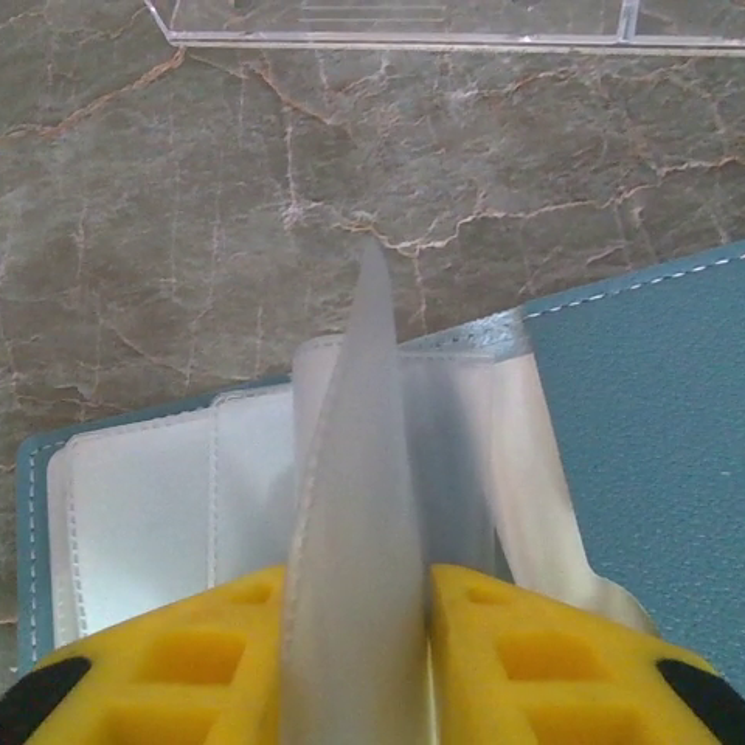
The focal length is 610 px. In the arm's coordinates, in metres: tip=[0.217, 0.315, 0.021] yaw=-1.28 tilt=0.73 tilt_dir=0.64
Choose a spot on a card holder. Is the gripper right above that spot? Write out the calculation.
Card holder: pixel (714, 388)
Where the gripper would land: (373, 595)
Error right in the picture ≈ 0.053 m
Error up in the picture ≈ 0.031 m
Picture right, in the arm's axes = (cos(yaw), sin(yaw)) = (cos(-1.28), sin(-1.28)) = (0.287, -0.958)
Picture up, in the arm's axes = (-sin(yaw), cos(yaw)) = (0.958, 0.287)
Move = error right × picture right + error up × picture up = 0.053 × (0.287, -0.958) + 0.031 × (0.958, 0.287) = (0.045, -0.042) m
Target = tip + move = (0.217, 0.315) + (0.045, -0.042) = (0.262, 0.273) m
Distance to move = √(0.045² + (-0.042)²) = 0.062 m
Lined up (within 0.02 m)? 0.062 ≥ 0.02, so no
